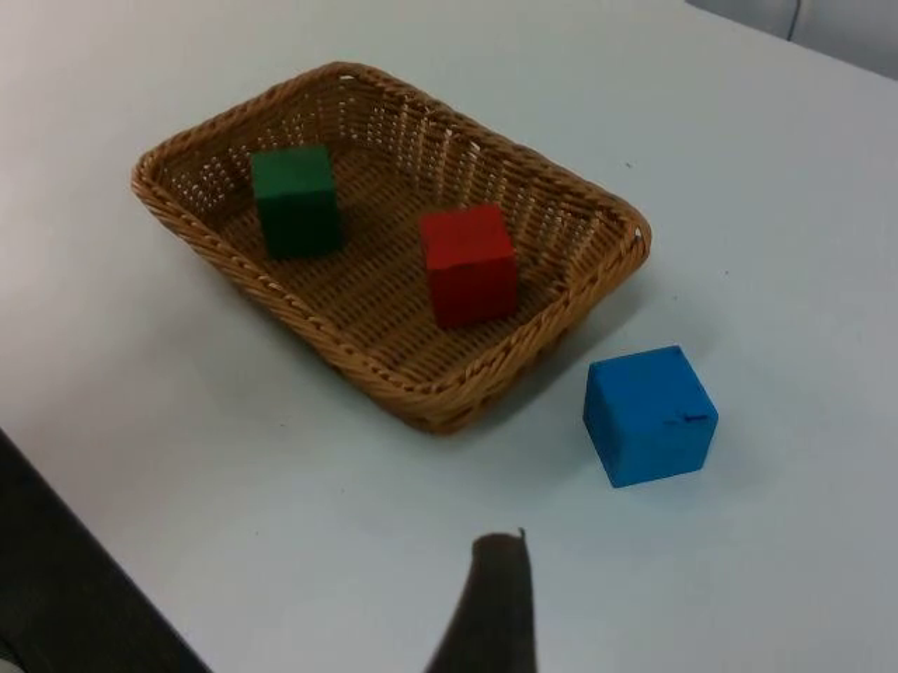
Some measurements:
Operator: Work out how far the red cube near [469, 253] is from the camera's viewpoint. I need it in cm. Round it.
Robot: 48 cm.
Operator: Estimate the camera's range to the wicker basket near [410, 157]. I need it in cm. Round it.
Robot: 60 cm.
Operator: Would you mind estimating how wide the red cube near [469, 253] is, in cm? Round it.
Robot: 5 cm.
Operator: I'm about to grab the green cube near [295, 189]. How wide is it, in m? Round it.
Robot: 0.05 m.
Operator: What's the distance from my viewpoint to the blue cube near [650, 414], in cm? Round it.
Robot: 42 cm.
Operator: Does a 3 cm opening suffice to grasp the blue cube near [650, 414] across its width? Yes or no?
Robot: No.
